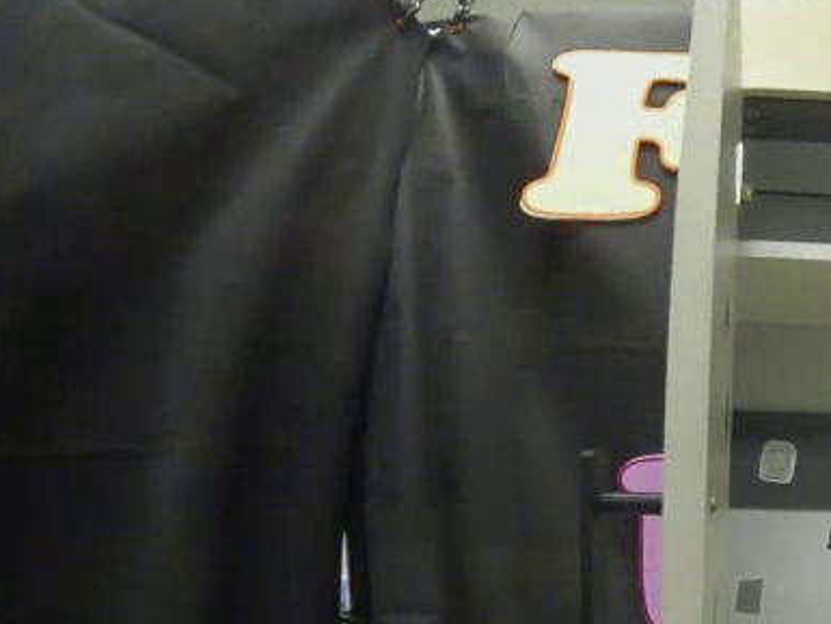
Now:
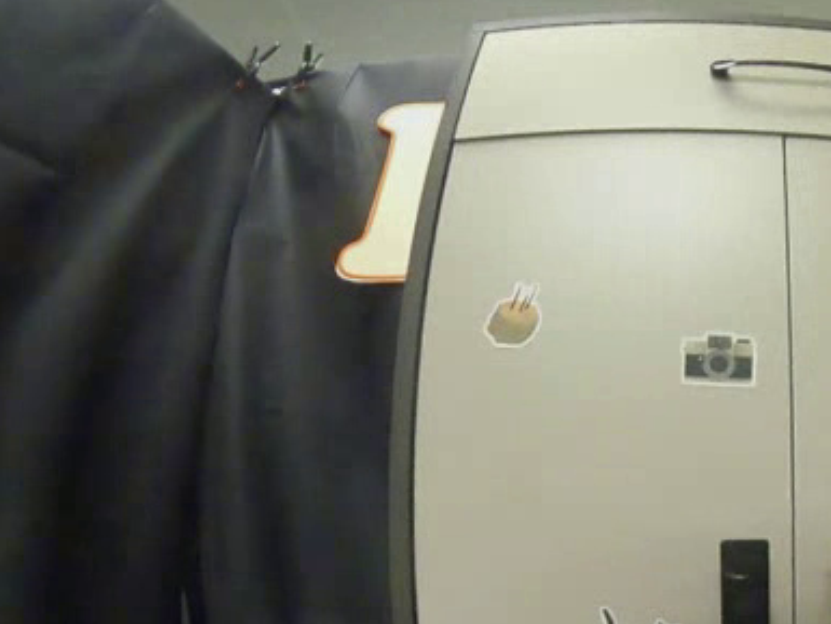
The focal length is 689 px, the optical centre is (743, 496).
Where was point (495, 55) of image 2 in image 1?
[754, 15]
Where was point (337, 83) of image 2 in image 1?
[500, 27]
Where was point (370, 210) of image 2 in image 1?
[553, 151]
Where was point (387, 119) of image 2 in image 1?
[562, 64]
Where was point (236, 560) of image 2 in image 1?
[403, 492]
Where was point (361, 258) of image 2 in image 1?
[549, 195]
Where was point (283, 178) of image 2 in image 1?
[448, 115]
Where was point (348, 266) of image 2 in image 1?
[535, 203]
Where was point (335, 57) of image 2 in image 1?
[491, 2]
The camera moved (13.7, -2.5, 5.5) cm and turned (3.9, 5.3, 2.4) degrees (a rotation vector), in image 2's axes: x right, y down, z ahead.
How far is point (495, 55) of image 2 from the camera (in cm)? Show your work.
Same point in image 1: (754, 15)
Lens distortion: too large to triangulate
Depth ≈ 43.0 cm
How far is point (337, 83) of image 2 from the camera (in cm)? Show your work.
Same point in image 1: (500, 27)
Lens distortion: too large to triangulate
Depth ≈ 71.2 cm
